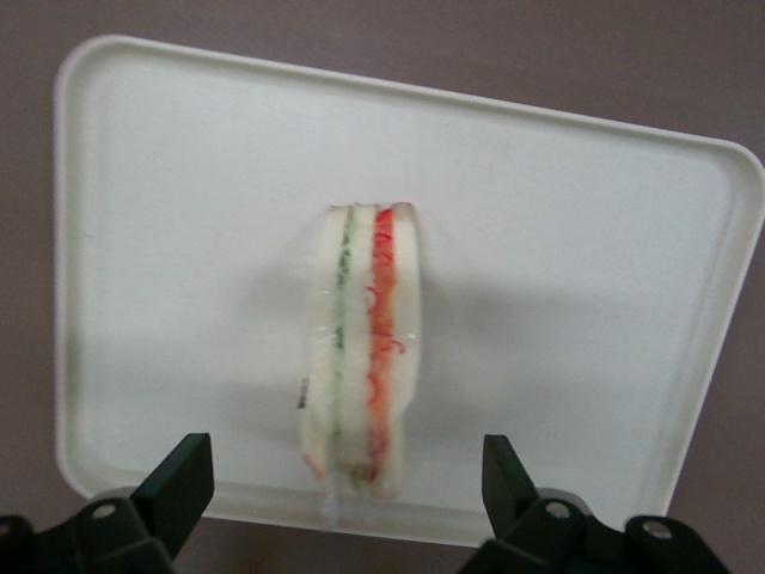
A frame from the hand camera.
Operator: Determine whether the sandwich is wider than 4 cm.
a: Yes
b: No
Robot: a: Yes
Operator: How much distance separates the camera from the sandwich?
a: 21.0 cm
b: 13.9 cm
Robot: a: 21.0 cm
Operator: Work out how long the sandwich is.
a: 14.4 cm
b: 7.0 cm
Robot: a: 14.4 cm
